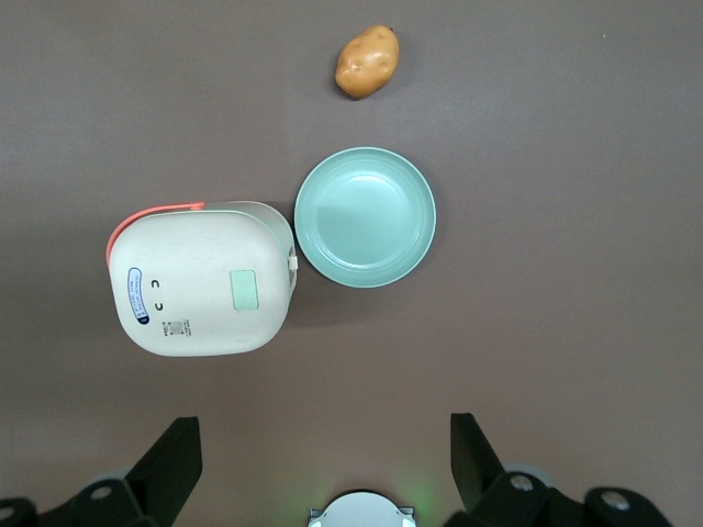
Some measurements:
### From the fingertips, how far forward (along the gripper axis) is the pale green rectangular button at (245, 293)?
Still 296 mm.

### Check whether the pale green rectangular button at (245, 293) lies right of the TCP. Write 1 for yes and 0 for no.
0

